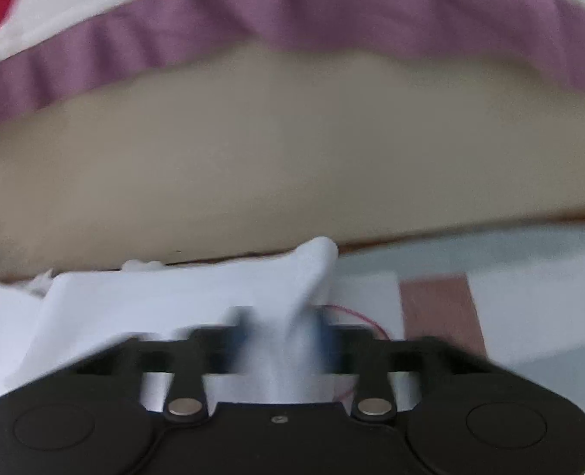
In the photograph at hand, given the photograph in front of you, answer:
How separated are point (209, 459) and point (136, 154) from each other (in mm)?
195

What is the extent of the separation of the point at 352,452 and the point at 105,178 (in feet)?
0.76

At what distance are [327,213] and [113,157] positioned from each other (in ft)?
0.50

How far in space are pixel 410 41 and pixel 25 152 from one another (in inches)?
11.40

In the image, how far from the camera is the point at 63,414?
43 mm

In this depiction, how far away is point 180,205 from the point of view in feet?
0.70

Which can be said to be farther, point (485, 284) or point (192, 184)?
point (192, 184)

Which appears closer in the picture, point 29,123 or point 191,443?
point 191,443

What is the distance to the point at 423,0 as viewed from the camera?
0.10 m

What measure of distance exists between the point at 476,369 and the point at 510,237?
16.0cm

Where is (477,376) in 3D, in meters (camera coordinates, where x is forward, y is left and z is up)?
(0.061, -0.044, -0.033)

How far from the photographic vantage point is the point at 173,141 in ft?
0.59

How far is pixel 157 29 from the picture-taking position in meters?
0.12

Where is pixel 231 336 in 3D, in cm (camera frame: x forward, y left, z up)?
(9.4, 1.9, -3.0)

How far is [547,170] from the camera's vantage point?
0.16 meters

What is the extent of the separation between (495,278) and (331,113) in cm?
13.8

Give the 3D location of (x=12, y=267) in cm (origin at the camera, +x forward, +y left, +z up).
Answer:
(32.5, 39.7, -4.1)

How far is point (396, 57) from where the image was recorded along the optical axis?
0.431ft

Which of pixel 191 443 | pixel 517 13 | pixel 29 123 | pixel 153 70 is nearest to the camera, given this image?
pixel 191 443

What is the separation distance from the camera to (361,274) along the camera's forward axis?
202 mm

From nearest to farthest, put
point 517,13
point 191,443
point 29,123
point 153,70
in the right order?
point 191,443 → point 517,13 → point 153,70 → point 29,123

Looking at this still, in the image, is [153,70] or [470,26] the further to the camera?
[153,70]

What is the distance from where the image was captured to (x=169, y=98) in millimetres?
161
